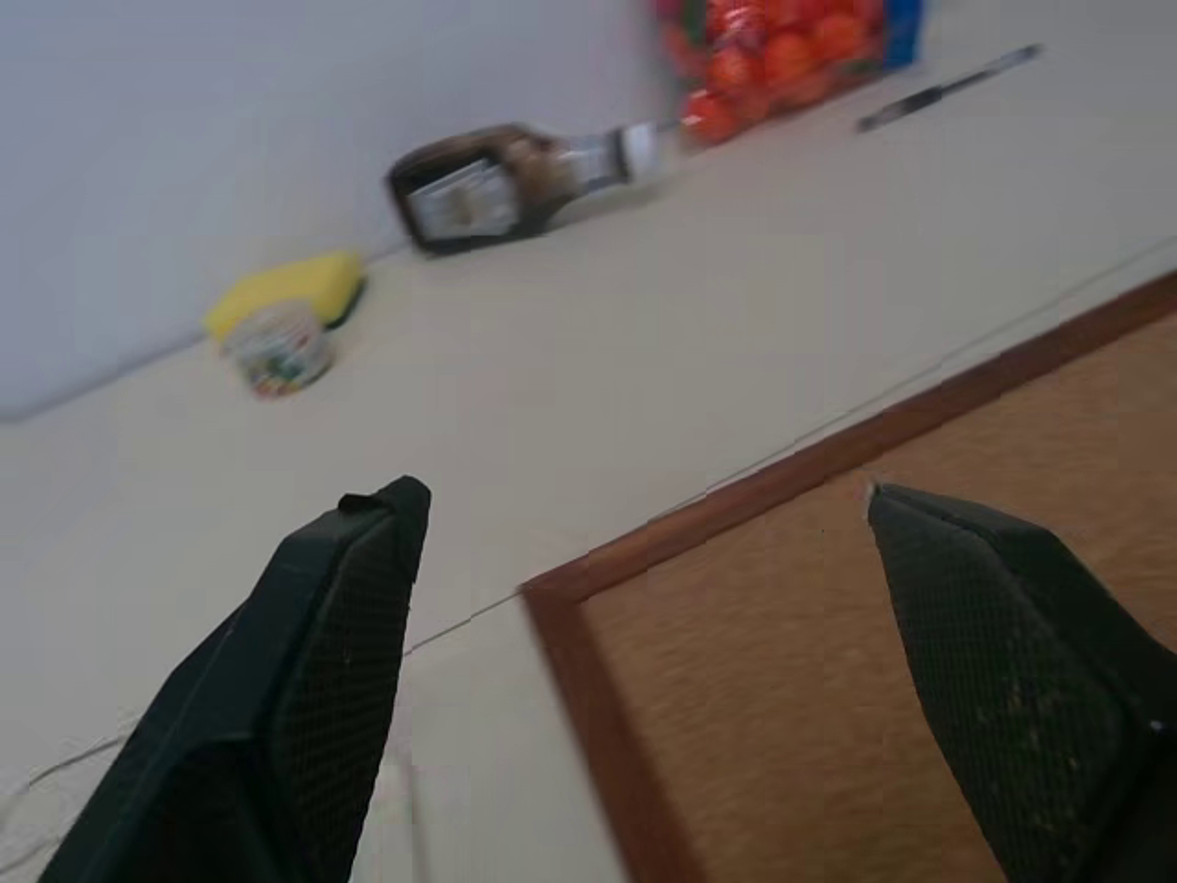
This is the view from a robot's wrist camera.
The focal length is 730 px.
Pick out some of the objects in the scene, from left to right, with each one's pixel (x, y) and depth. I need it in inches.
1. brown sauce bottle: [502, 183], 19.6 in
2. brown corkboard: [731, 672], 8.5 in
3. bag of red candy: [742, 63], 20.3 in
4. black pen: [922, 100], 19.5 in

